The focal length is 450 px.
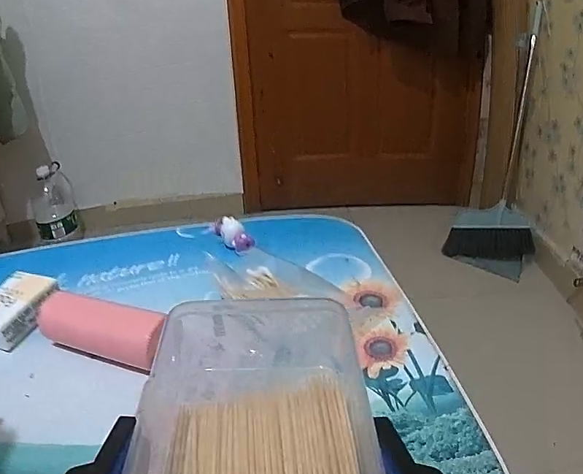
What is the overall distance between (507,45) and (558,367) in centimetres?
101.6

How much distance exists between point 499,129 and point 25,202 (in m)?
1.815

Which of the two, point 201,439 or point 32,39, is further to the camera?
point 32,39

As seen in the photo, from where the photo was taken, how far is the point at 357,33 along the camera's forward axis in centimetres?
141.4

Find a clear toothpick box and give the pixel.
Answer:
(257, 434)

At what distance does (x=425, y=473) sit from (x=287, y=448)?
3.2 cm

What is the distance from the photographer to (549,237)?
131.2cm

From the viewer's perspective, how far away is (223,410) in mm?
105

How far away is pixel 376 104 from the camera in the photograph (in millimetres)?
1537

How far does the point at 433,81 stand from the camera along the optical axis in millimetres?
1505

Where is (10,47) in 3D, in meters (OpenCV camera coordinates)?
(-0.974, -0.730, 1.279)

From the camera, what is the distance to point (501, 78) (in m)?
1.369

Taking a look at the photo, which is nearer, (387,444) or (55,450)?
(387,444)

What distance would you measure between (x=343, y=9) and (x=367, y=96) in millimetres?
321

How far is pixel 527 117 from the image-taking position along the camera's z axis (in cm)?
136.9

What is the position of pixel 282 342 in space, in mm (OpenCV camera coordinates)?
(-3, 31, 130)

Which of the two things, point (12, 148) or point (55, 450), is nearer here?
point (55, 450)

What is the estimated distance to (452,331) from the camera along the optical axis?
1098 millimetres
